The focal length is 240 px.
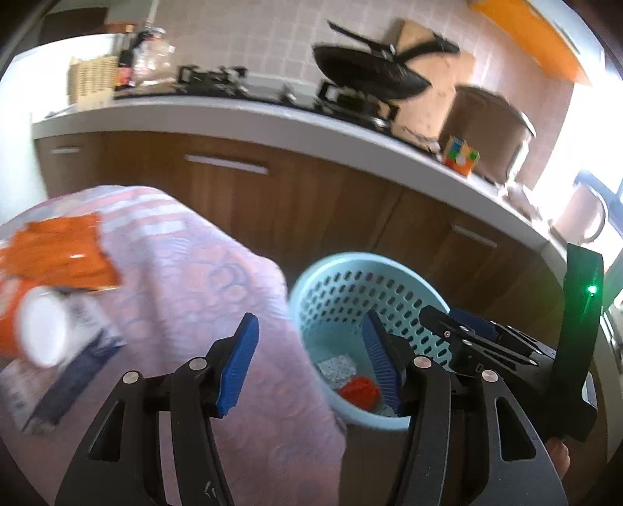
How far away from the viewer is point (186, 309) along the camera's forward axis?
180 mm

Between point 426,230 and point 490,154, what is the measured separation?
1.061 ft

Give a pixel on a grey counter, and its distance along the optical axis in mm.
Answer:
(272,129), 311 mm

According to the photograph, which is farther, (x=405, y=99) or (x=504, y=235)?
(x=405, y=99)

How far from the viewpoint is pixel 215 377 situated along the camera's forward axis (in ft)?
0.231

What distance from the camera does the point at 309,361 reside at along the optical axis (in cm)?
19.7

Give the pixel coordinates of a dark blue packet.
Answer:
[73,373]

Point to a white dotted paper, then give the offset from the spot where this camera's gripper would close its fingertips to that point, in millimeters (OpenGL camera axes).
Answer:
(337, 366), offset (55, -199, -344)

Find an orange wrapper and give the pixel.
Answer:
(58,248)

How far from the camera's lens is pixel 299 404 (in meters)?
0.159

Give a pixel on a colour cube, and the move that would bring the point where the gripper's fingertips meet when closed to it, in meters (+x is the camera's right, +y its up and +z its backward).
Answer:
[461,156], offset (0.272, 0.219, -0.213)

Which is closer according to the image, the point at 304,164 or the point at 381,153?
the point at 381,153

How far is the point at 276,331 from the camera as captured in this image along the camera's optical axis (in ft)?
0.662

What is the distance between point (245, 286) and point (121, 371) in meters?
0.142

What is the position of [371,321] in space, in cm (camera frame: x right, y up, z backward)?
(2.8, -2.9, -10.6)

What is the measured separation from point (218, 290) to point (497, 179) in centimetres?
69.4

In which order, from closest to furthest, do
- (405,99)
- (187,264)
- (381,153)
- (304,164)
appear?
(187,264) → (381,153) → (304,164) → (405,99)

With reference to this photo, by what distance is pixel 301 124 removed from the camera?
0.305 metres

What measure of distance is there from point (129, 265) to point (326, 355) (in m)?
0.428

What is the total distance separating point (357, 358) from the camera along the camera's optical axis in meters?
0.489

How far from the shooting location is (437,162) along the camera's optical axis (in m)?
0.367

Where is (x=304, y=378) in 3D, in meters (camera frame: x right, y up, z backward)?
(-0.006, -0.099, -0.179)

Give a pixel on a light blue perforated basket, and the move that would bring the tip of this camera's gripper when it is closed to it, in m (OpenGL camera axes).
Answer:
(350, 269), offset (0.063, 0.017, -0.253)
